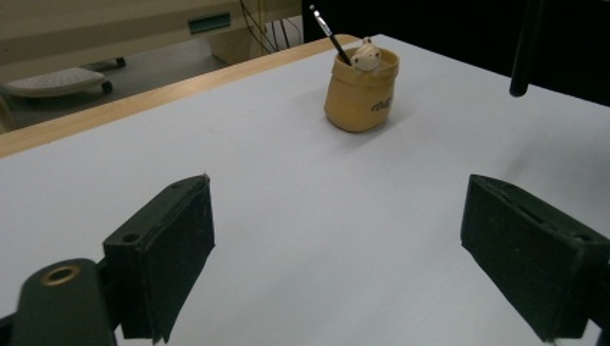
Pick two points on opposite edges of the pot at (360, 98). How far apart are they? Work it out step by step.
Real size ≈ 7.7 cm
Edges: (330, 82), (393, 96)
Size in pixels = sqrt((393 - 330)^2 + (96 - 82)^2) = 65 px
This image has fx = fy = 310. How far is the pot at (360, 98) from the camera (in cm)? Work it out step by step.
Distance = focal length * real size / size in pixels = 310 * 7.7 / 65 = 36.7 cm
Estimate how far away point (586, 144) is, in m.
0.367
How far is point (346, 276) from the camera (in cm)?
23.5
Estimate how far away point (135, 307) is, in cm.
6.5
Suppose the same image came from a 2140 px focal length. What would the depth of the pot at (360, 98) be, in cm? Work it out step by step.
Distance = focal length * real size / size in pixels = 2140 * 7.7 / 65 = 253.5 cm
